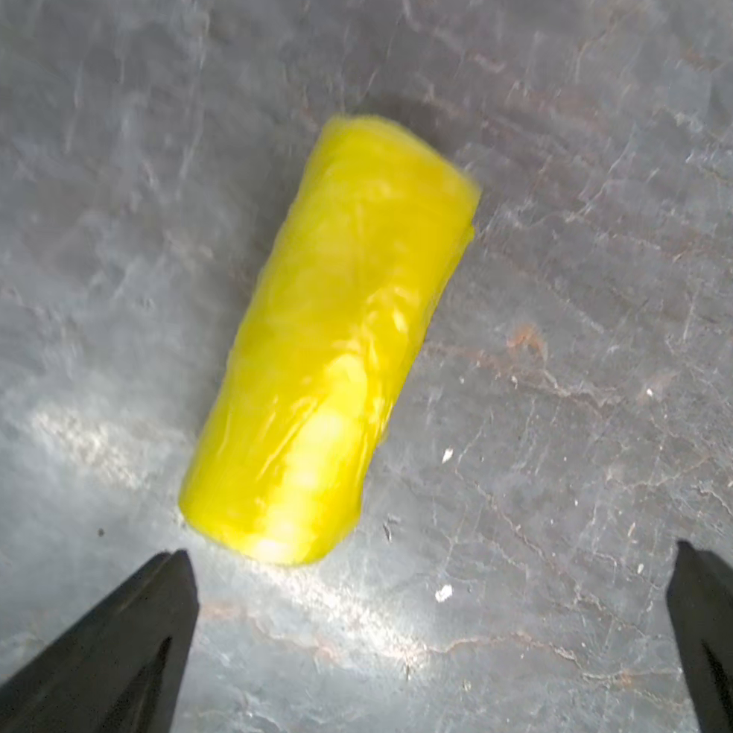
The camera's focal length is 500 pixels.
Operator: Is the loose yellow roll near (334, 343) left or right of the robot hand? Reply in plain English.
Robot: To center on the loose yellow roll near (334, 343), the arm must translate left.
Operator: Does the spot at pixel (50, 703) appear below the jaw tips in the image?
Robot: Yes.
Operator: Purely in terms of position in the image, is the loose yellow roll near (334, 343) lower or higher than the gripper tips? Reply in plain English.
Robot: The loose yellow roll near (334, 343) is higher in the image.
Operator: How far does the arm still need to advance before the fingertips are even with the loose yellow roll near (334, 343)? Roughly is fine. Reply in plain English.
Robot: The gripper's remaining advance to be level with the loose yellow roll near (334, 343) is 3in.
